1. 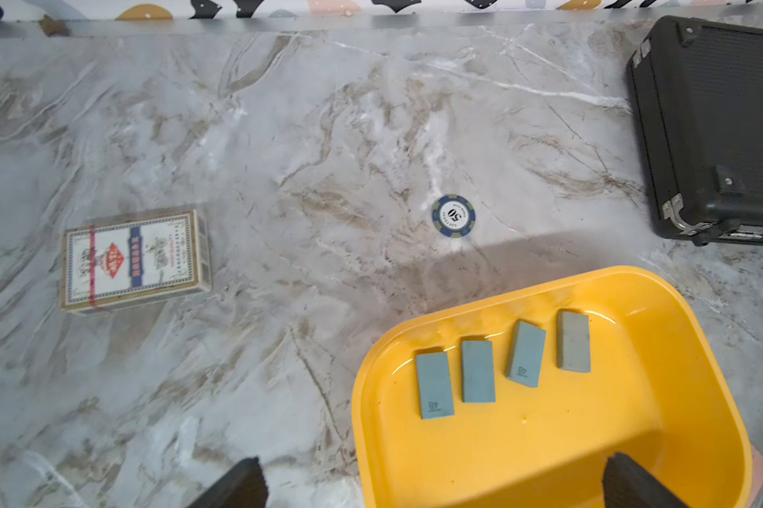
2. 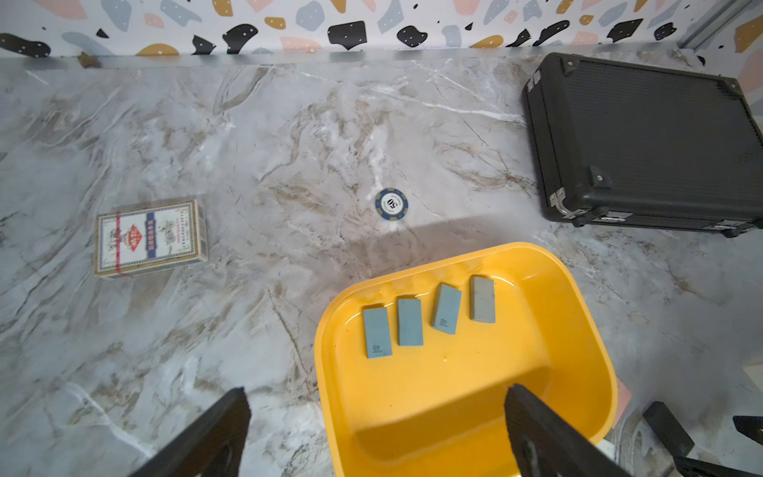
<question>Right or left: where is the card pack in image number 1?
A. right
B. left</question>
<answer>B</answer>
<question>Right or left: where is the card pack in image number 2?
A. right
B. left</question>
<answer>B</answer>
